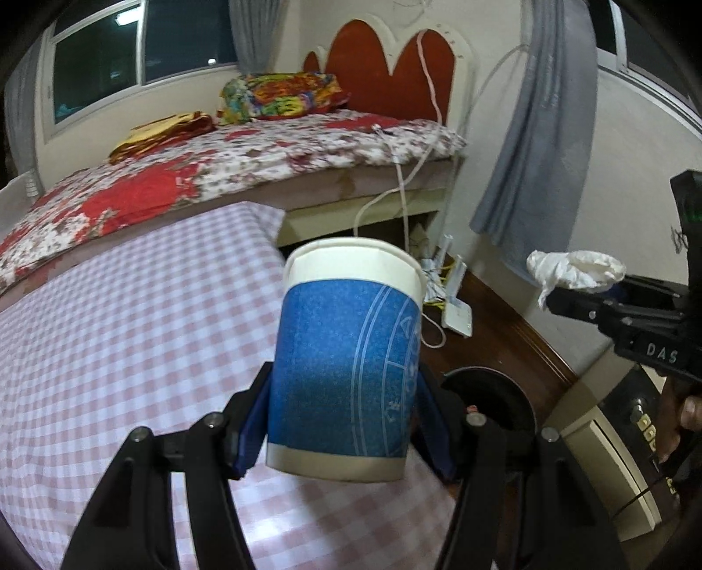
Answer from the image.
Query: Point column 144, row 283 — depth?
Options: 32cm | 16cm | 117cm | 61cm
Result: 32cm
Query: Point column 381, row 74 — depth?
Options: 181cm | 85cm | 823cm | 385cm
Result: 85cm
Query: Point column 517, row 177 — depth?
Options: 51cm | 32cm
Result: 51cm
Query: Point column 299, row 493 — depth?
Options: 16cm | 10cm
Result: 16cm
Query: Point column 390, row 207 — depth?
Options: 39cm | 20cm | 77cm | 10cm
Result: 77cm
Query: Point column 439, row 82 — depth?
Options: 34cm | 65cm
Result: 65cm
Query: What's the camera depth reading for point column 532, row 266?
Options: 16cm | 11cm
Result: 16cm
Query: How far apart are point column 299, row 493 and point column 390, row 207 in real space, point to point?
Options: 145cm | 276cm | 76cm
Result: 76cm
